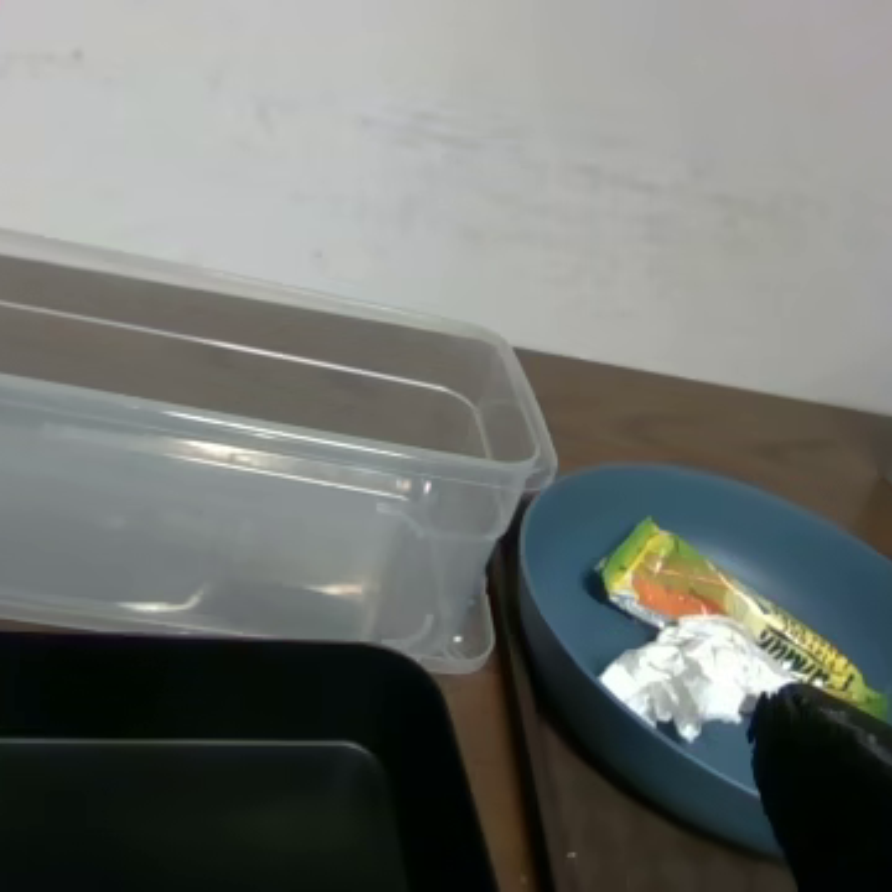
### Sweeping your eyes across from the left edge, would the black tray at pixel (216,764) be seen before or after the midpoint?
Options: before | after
before

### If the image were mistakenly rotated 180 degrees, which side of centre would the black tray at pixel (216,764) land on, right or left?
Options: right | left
right

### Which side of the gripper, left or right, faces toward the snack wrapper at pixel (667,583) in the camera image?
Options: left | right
right

